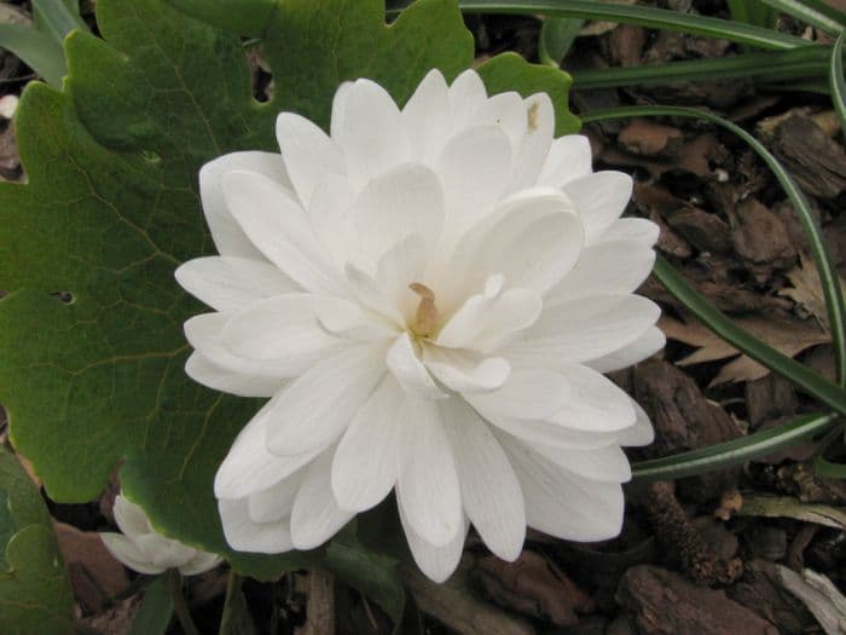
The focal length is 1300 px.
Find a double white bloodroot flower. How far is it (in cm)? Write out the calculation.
Position in the image: (423, 324)
Edge pixels: (369, 81), (456, 564)
Span in pixels = √((456 − 369)² + (564 − 81)²) = 491 px
Actual span ≈ 4.9 cm
Depth = focal length × actual span ÷ span in pixels = 1300 × 4.9 ÷ 491 = 13.0 cm
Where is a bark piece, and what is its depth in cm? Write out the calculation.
Position in the image: (684, 423)
Edge pixels: (649, 363), (723, 491)
Span in pixels = √((723 − 649)² + (491 − 363)²) = 148 px
Actual span ≈ 2.0 cm
Depth = focal length × actual span ÷ span in pixels = 1300 × 2.0 ÷ 148 = 17.6 cm
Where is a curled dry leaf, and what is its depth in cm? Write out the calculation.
Position in the image: (759, 327)
Edge pixels: (668, 338), (830, 338)
Span in pixels = 830 − 668 = 162 px
Actual span ≈ 2.4 cm
Depth = focal length × actual span ÷ span in pixels = 1300 × 2.4 ÷ 162 = 19.3 cm
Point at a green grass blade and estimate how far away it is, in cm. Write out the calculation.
Position in the image: (716, 69)
Edge pixels: (573, 81), (829, 59)
Span in pixels = √((829 − 573)² + (81 − 59)²) = 257 px
Actual span ≈ 3.8 cm
Depth = focal length × actual span ÷ span in pixels = 1300 × 3.8 ÷ 257 = 19.2 cm
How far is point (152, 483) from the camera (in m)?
0.14
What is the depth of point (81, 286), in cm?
13.8
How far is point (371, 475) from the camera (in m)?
0.13
